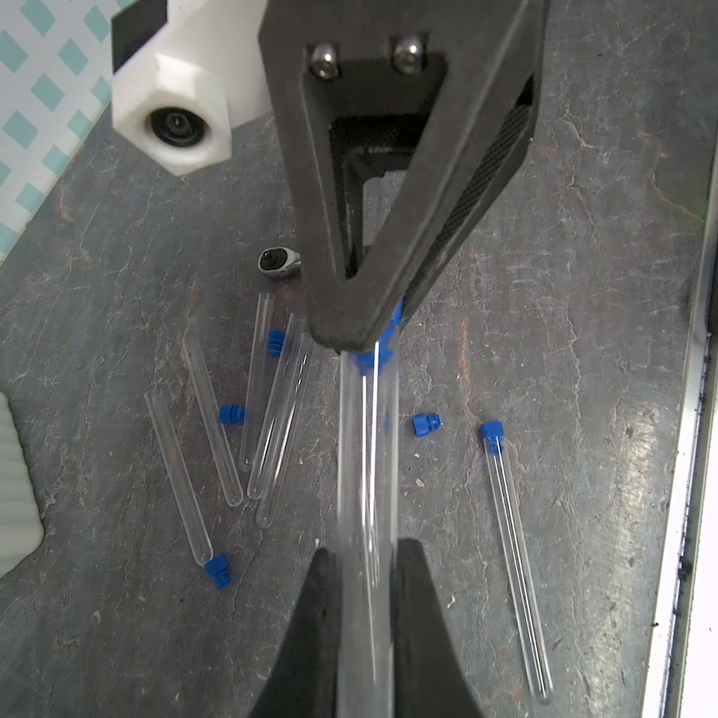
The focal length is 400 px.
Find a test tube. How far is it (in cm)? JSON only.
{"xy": [198, 372], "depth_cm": 37.4}
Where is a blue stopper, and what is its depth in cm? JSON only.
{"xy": [219, 564], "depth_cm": 30.0}
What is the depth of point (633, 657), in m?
0.244
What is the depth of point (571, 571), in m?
0.265
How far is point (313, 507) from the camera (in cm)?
31.2
